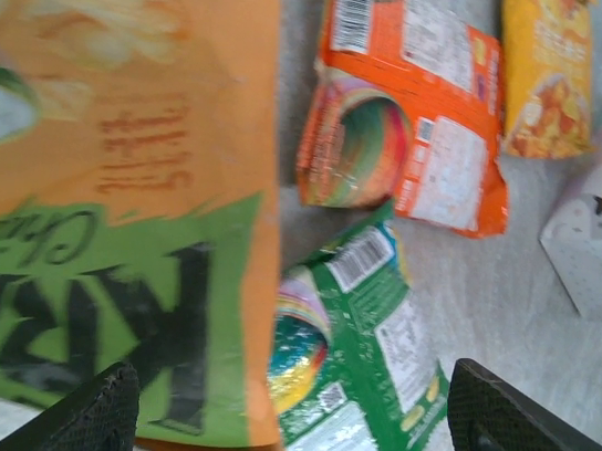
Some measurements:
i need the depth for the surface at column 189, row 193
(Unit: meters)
0.119 m.
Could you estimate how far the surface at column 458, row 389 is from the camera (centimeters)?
9.2 cm.
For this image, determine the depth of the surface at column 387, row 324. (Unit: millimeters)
216 mm.
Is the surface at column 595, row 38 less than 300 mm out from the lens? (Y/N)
N.
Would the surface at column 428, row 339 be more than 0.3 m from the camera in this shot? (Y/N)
N.
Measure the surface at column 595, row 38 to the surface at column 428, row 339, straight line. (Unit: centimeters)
35.3 cm.
